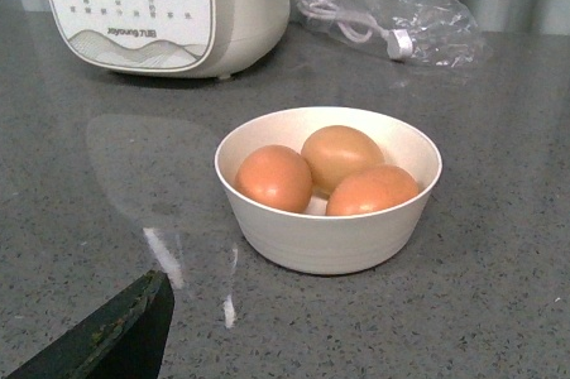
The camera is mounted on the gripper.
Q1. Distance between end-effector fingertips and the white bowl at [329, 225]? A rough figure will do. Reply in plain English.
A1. My estimate: 12 cm.

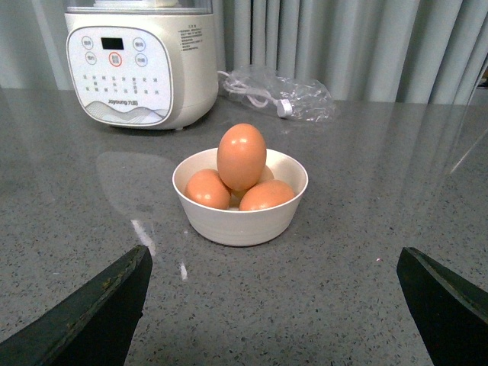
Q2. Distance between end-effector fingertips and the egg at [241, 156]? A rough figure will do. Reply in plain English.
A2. My estimate: 16 cm.

